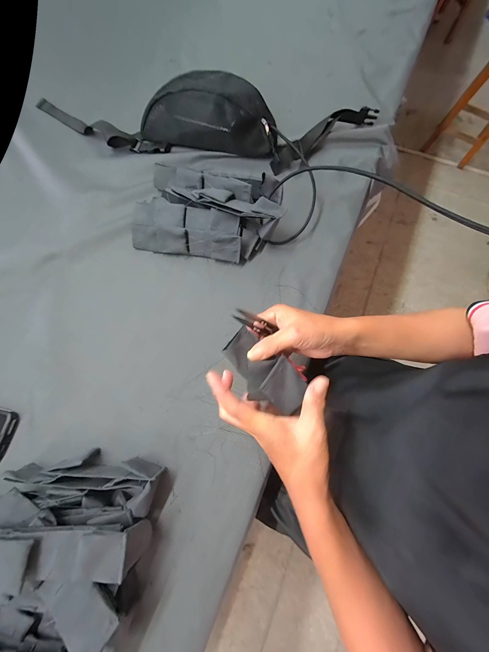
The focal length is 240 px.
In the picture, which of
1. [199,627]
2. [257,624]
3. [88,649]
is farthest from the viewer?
[257,624]

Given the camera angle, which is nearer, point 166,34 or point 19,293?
point 19,293

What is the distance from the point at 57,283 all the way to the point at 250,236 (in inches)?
14.43

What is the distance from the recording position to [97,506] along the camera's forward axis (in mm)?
307

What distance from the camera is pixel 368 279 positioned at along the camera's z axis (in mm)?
1361

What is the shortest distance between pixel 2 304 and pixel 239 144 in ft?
1.793

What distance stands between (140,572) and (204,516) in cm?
10.2

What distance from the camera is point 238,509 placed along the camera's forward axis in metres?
0.337

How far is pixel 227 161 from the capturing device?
503 millimetres

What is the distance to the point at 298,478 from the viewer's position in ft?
0.693

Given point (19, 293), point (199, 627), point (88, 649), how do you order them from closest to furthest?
point (88, 649) < point (199, 627) < point (19, 293)

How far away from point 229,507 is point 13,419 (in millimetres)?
352

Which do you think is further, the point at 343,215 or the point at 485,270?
the point at 485,270

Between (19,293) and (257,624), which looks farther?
(257,624)

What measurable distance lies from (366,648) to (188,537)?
221 millimetres

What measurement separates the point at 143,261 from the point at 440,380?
46.1 cm

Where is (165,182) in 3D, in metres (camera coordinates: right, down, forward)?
(-0.153, -0.277, 0.458)

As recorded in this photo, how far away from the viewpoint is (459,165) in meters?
1.485

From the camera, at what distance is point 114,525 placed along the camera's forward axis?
282 mm

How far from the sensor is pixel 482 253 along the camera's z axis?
4.495ft

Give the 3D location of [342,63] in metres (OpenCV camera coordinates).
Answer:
(0.264, -0.705, 0.638)

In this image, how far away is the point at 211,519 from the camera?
333 mm

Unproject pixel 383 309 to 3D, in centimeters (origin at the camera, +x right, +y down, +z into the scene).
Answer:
(73.9, -8.7, 126.1)
